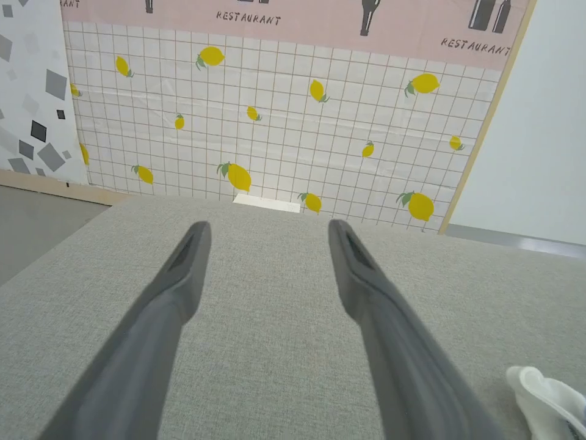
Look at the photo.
<question>Which of pixel [183, 33] and pixel [229, 156] is at the front, depth-wise? Format: JSON</question>
<answer>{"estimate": "pixel [183, 33]"}</answer>
<question>What distance is pixel [226, 49] from the camera at? Measure in mm. Format: JSON</question>
<answer>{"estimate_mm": 804}</answer>
<question>What distance separates pixel [489, 107] from the camera? Measure in mm. Format: JSON</question>
<answer>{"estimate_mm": 850}</answer>
